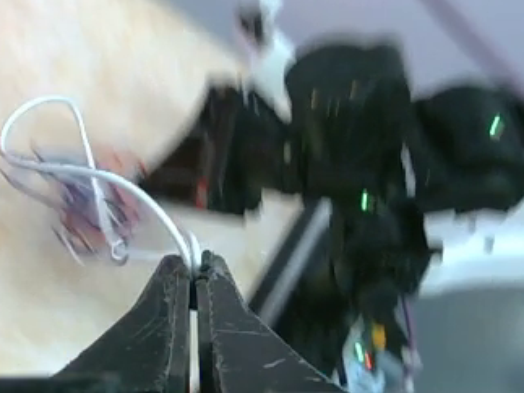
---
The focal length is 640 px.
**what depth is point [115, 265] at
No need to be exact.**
about 53 centimeters

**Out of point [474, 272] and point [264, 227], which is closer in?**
point [474, 272]

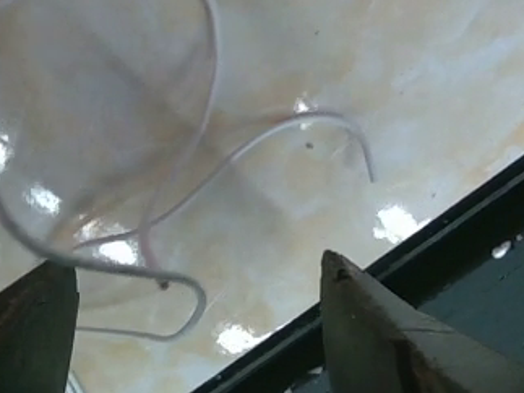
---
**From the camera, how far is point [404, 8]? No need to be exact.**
about 15 centimeters

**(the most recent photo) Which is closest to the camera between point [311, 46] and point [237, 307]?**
point [311, 46]

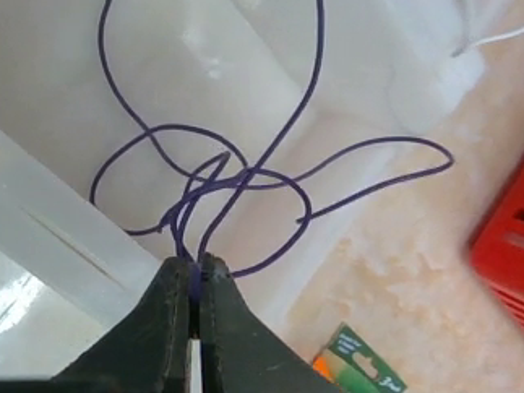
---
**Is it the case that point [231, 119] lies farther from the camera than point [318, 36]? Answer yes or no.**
yes

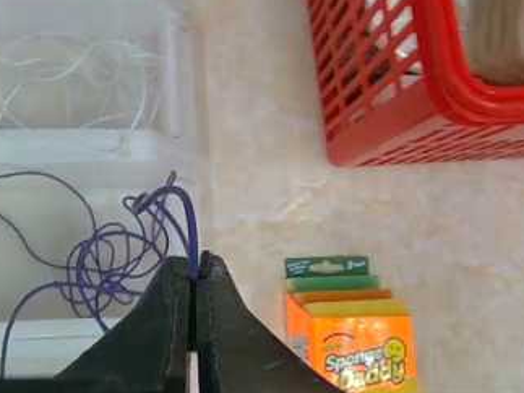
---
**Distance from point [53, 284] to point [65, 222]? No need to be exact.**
about 5 centimeters

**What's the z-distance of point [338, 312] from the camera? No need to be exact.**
about 44 centimeters

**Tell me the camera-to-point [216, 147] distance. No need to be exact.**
about 51 centimeters

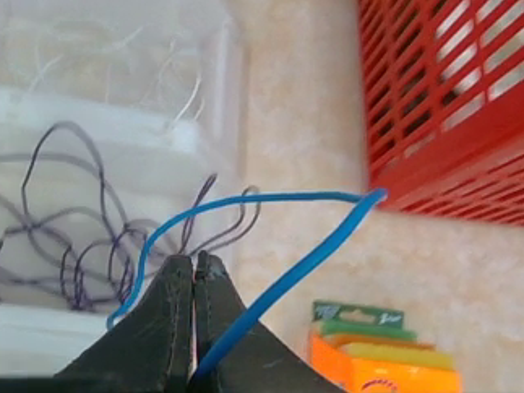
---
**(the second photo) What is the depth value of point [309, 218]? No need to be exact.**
about 17 centimeters

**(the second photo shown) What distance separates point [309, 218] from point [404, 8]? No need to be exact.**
about 6 centimeters

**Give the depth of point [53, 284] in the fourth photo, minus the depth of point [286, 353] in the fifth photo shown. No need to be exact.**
36 centimeters

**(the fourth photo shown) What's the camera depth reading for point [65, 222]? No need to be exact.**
about 46 centimeters

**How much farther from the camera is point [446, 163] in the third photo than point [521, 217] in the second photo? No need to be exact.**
17 centimeters

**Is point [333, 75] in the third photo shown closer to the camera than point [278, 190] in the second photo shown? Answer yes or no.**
no

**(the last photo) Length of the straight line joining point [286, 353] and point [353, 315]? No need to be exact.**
about 37 centimeters

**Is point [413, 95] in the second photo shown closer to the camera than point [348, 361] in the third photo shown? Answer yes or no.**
yes

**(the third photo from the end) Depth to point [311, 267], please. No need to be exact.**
about 25 centimeters

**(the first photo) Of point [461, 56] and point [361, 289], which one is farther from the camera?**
point [461, 56]

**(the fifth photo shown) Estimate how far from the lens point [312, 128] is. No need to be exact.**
about 50 centimeters

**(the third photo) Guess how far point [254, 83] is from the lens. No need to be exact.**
about 26 centimeters

